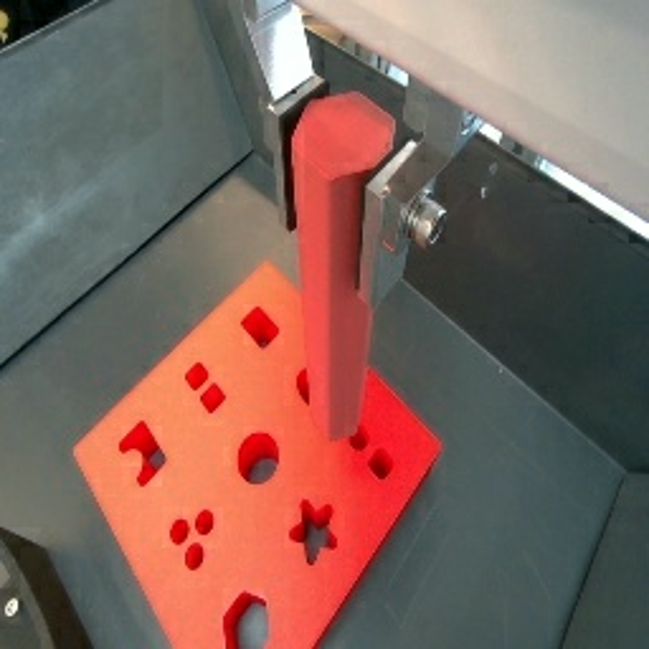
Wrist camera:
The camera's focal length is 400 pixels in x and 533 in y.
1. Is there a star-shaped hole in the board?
Yes, there is a star-shaped hole in the board.
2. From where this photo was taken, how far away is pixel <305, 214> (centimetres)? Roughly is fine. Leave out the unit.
13
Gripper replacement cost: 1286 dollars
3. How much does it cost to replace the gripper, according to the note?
Replacing the gripper costs 1286 dollars.
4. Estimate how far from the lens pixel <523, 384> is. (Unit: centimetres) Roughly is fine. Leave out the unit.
41
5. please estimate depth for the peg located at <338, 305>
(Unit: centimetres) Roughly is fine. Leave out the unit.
15
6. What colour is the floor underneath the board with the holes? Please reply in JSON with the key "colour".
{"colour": "grey"}
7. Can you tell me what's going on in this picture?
A metal gripper is holding a long, many-sided peg upright above a flat board with variously shaped holes, inside a grey bin.
